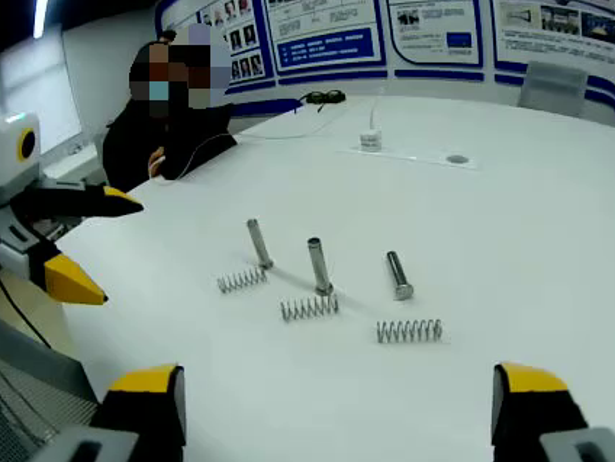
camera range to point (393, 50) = 1.96 meters.
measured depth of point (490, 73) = 1.60 meters.
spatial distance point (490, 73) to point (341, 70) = 1.25 meters.
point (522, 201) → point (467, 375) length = 0.28 meters.
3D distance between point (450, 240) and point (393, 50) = 2.20 meters.
